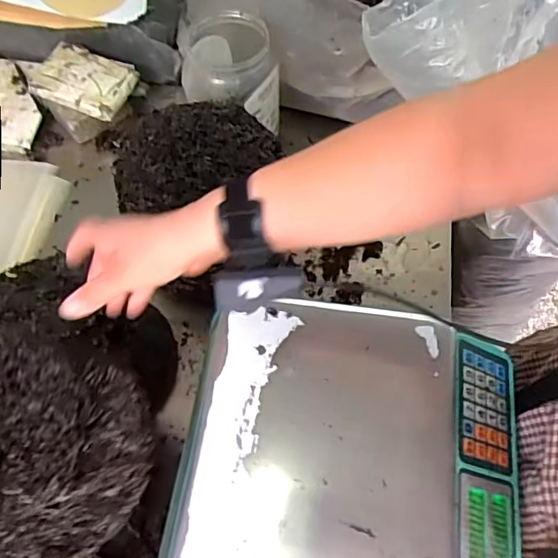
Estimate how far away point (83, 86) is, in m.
0.842
